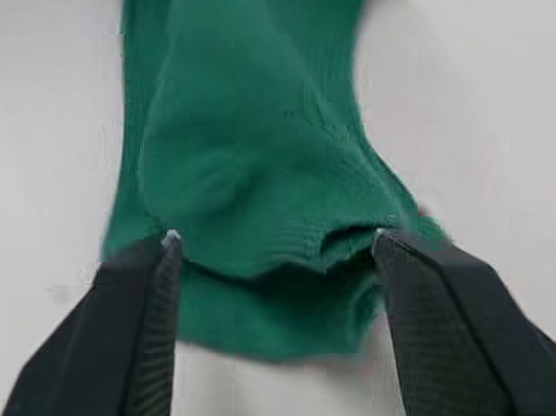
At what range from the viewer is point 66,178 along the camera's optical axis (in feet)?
0.549

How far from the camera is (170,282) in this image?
8.4cm

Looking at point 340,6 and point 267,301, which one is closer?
point 267,301

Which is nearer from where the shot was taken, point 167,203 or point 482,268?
point 482,268

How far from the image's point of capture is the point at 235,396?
5.41 inches

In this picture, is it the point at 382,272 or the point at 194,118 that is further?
the point at 194,118

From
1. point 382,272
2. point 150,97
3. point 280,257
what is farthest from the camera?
point 150,97

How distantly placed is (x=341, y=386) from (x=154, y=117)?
0.090 metres

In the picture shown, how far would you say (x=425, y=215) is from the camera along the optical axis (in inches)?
6.75

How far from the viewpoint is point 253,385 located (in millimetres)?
139

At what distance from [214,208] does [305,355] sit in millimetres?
44

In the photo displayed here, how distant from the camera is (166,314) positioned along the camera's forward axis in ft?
0.252

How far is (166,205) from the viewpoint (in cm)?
15.0

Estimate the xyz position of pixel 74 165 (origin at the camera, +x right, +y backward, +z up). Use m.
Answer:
(-0.064, -0.170, 0.013)

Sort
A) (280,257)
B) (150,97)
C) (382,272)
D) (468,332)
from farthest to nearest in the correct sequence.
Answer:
(150,97), (280,257), (382,272), (468,332)

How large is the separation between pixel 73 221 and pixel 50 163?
2.4cm

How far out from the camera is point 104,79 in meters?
0.190

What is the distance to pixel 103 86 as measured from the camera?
0.188 m

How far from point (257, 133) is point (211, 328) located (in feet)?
0.177

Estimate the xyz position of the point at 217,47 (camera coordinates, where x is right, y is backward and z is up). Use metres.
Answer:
(-0.018, -0.162, 0.047)

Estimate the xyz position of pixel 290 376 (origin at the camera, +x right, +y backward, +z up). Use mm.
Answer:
(3, -141, -42)

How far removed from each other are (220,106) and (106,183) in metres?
0.044

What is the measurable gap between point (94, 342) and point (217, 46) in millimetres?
118
